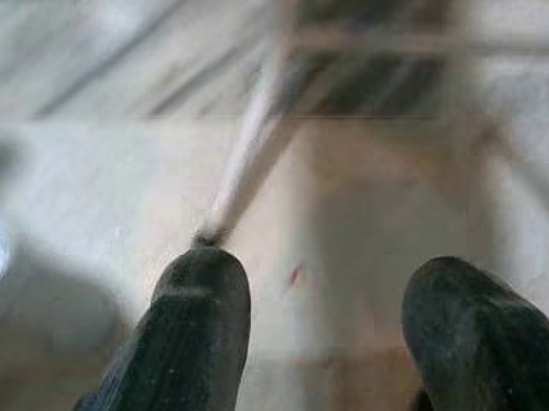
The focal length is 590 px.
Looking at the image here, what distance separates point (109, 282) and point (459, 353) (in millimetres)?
611

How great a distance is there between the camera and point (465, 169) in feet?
2.499

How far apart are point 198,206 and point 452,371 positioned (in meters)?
0.618

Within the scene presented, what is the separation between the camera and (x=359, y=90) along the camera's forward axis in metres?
0.783

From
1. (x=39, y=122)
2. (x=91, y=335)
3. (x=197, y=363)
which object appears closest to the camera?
(x=197, y=363)

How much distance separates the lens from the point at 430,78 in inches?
31.49

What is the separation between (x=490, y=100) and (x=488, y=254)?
0.221m

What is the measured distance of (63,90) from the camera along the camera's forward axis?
71.9 centimetres

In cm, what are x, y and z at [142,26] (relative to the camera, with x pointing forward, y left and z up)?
(76.2, 17.1, 23.2)

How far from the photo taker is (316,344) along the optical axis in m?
0.654

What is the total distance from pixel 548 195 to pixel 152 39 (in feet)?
1.821

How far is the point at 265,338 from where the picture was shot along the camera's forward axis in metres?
0.648

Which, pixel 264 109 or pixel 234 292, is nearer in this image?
pixel 234 292

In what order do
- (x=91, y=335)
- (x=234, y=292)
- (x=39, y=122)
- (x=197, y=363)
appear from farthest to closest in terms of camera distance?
(x=39, y=122)
(x=91, y=335)
(x=234, y=292)
(x=197, y=363)

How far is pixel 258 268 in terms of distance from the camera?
26.52 inches

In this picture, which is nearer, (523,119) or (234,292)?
(234,292)

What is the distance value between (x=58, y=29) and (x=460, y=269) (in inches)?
30.01

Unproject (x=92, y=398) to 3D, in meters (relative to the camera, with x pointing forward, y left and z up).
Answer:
(0.062, 0.020, -0.021)

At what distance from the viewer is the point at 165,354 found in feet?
0.210

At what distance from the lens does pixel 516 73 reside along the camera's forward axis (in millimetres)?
811

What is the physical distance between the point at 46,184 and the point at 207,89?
22.7cm

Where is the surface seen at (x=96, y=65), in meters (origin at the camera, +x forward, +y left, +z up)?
(0.735, 0.223, 0.176)

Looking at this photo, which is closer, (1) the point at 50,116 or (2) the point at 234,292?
(2) the point at 234,292
